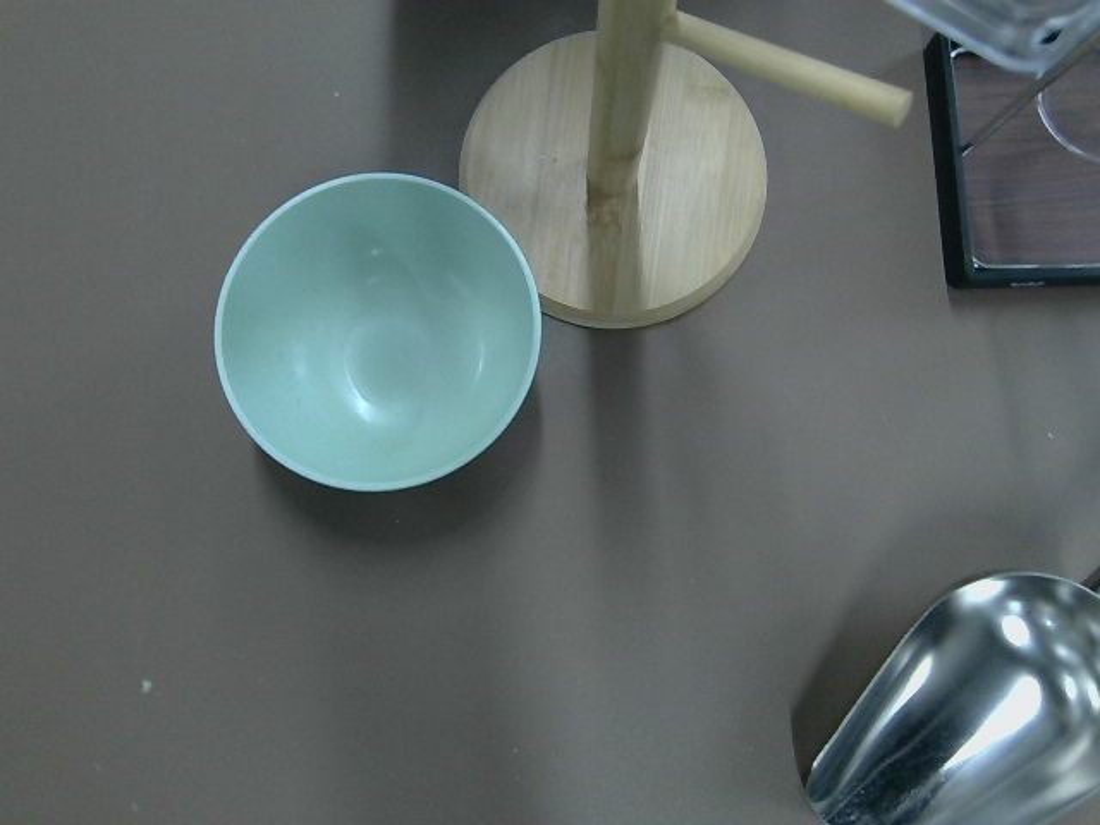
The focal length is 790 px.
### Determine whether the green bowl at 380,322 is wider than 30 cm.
no

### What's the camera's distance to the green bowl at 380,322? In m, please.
Depth: 0.377 m.

